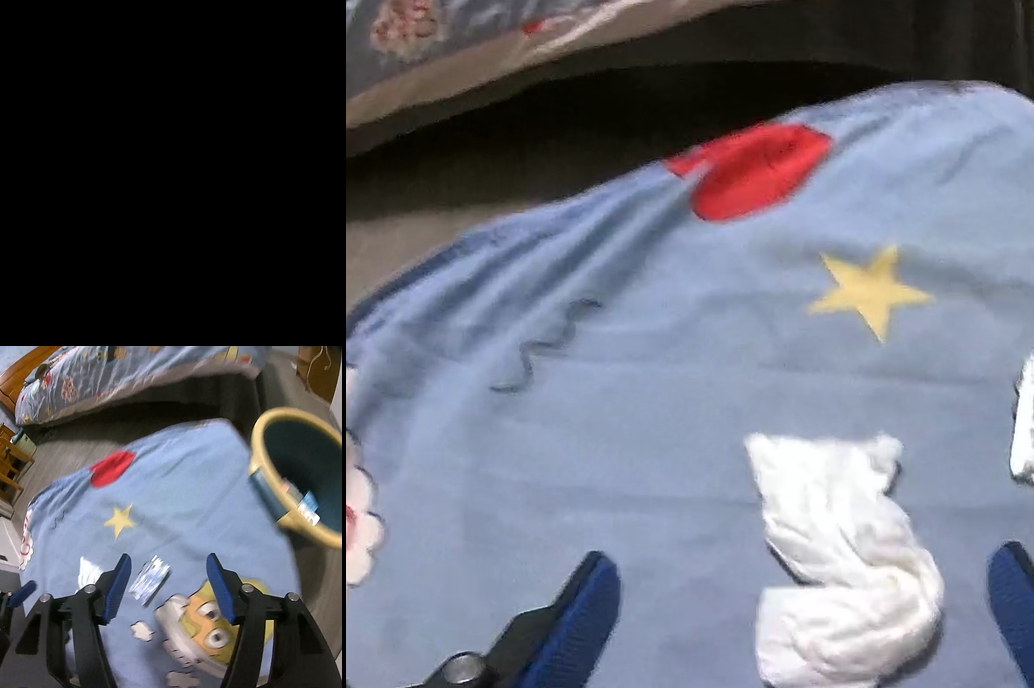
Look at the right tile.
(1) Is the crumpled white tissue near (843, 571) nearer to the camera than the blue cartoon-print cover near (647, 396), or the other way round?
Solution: crumpled white tissue
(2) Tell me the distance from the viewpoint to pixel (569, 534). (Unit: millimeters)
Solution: 186
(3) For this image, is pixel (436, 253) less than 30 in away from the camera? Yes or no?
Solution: Yes
